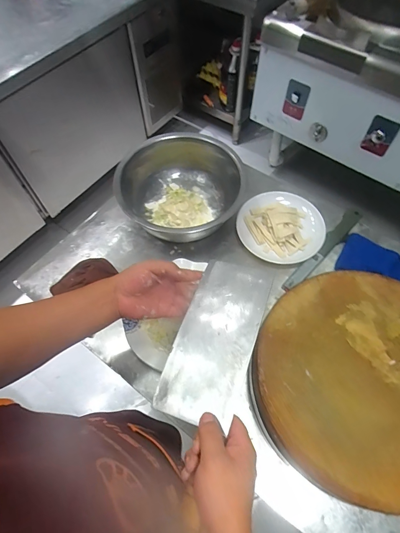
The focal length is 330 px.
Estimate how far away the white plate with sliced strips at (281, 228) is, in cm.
73.0
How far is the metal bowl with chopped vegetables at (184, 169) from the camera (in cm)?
74.8
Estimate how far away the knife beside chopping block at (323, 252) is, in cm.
71.9
